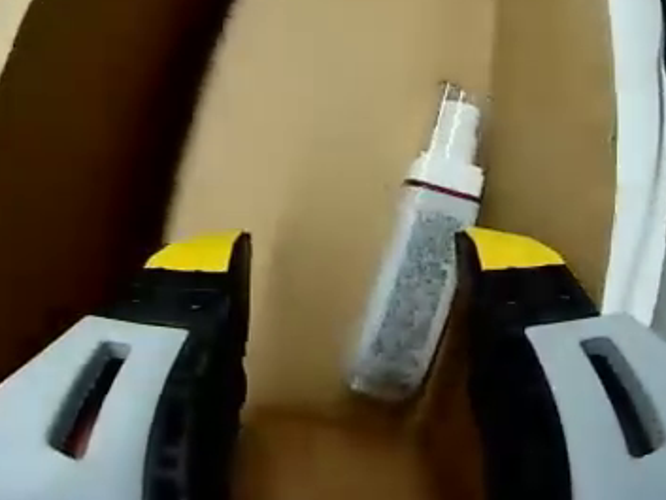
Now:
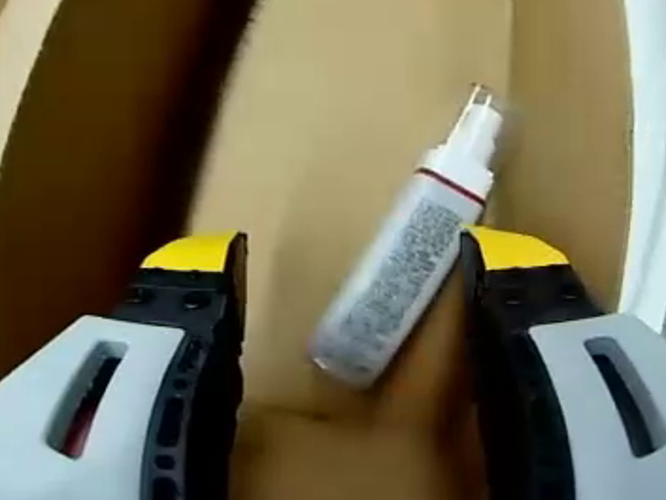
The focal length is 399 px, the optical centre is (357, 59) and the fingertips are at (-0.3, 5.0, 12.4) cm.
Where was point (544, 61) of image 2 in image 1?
[525, 61]
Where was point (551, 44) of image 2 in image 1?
[533, 44]
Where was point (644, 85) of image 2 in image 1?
[630, 85]
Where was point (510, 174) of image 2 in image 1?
[493, 175]
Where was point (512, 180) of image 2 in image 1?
[495, 181]
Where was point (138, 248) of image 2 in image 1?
[120, 246]
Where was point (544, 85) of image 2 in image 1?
[525, 86]
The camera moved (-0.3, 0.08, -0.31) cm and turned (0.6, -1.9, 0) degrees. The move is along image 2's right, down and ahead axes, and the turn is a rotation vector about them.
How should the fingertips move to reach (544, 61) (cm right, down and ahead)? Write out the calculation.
In image 1: (525, 61)
Lens distortion: too large to triangulate
Depth ≈ 14.4 cm
Right of the camera ≈ 7.3 cm
Down from the camera ≈ 0.1 cm
Offset = (right, down, depth) - fingertips = (7.3, 0.1, 14.4) - (-0.3, 5.0, 12.4) = (7.6, -4.9, 2.0) cm
Between the fingers? no
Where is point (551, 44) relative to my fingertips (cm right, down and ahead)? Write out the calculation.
In image 1: (533, 44)
Lens distortion: too large to triangulate
Depth ≈ 13.9 cm
Right of the camera ≈ 7.4 cm
Down from the camera ≈ -0.6 cm
Offset = (right, down, depth) - fingertips = (7.4, -0.6, 13.9) - (-0.3, 5.0, 12.4) = (7.7, -5.6, 1.5) cm
Between the fingers? no
